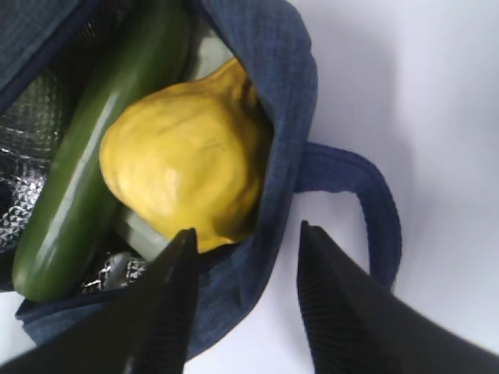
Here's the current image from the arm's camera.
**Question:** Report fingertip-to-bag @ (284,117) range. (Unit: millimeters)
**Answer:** 45

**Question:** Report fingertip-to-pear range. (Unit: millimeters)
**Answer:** 35

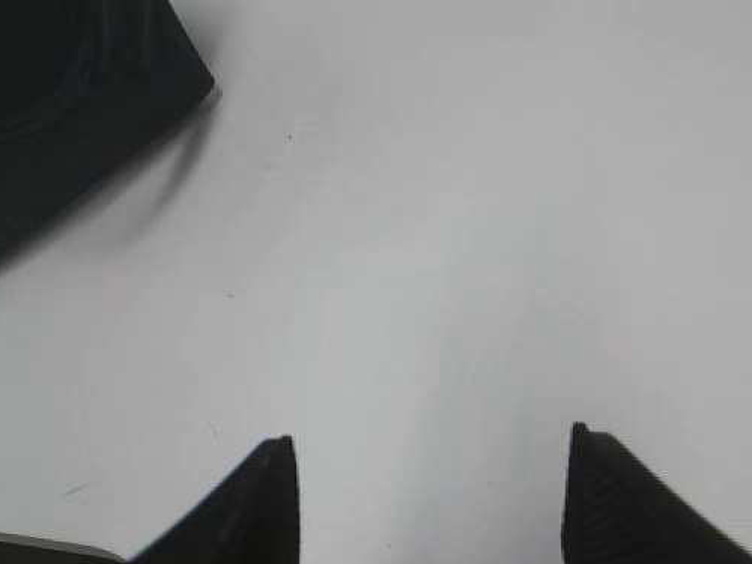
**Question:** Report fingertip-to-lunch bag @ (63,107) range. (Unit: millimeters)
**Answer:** 343

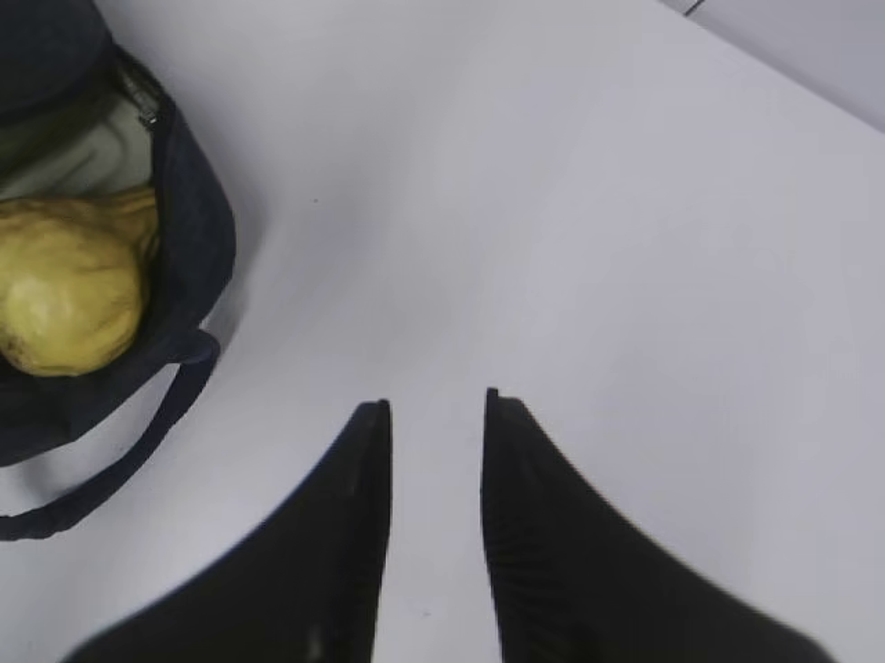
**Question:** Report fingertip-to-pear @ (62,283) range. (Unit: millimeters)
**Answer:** 187

